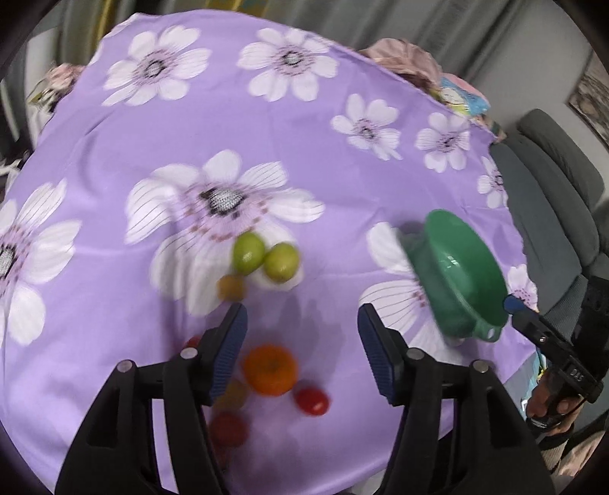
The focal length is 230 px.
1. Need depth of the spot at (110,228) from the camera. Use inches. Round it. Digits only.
7
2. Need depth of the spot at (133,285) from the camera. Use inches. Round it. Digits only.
6
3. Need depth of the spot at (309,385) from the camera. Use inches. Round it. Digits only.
7
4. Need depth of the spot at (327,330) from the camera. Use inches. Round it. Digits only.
9
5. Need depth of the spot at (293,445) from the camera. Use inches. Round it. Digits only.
6
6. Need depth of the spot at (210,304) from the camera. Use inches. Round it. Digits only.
8
